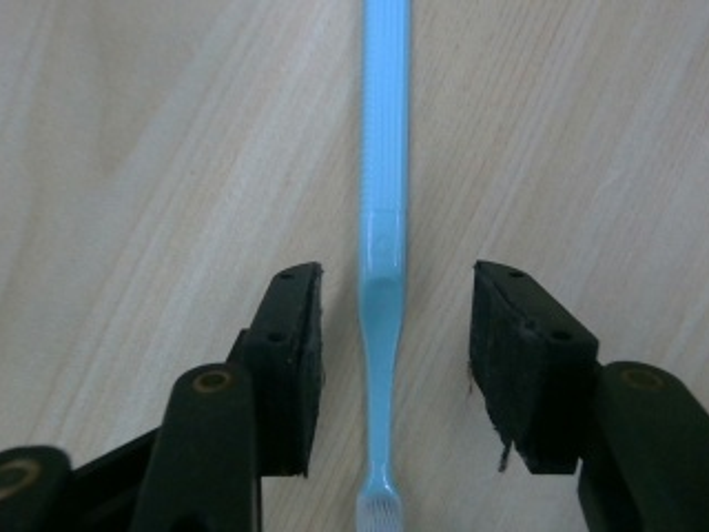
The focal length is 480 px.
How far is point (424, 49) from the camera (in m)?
0.13
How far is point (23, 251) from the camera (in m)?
0.13
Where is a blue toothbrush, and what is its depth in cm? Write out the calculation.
Pixel: (382, 256)
Edges: (360, 265), (406, 266)
Size in pixels = √((406 - 360)² + (266 - 265)²) = 46 px
True size ≈ 1.3 cm
Depth = focal length · true size / size in pixels = 480 · 1.3 / 46 = 13.6 cm
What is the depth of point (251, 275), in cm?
13.1
